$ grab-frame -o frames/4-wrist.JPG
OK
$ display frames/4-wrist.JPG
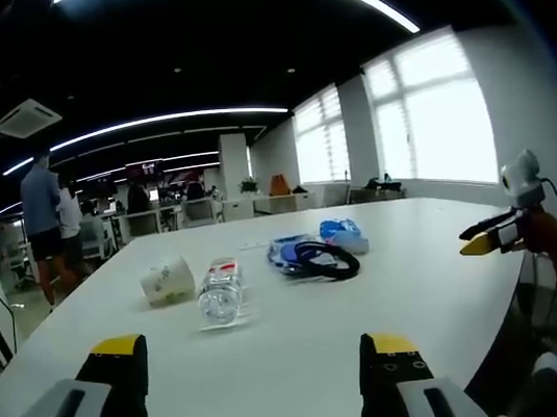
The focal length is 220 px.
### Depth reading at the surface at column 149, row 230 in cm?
roughly 239.3 cm

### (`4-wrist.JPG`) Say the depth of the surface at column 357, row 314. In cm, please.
roughly 24.8 cm

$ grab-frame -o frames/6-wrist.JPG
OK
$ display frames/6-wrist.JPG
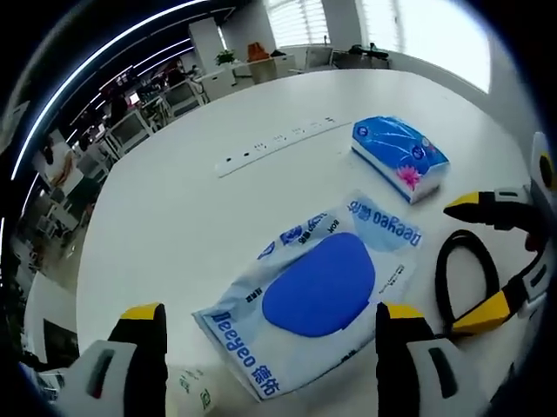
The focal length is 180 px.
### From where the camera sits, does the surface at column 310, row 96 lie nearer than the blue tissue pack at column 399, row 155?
no

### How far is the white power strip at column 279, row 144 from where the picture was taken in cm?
roughly 31.6 cm

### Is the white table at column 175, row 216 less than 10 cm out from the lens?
no

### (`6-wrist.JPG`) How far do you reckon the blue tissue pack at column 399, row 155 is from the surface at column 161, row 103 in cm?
roughly 275.3 cm

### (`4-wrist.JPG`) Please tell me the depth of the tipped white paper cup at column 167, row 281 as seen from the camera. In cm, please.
roughly 30.2 cm

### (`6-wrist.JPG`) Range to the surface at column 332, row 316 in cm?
roughly 13.1 cm

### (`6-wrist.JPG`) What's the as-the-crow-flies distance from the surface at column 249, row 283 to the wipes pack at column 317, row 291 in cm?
roughly 6.2 cm

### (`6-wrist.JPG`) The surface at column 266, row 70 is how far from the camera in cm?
roughly 238.7 cm

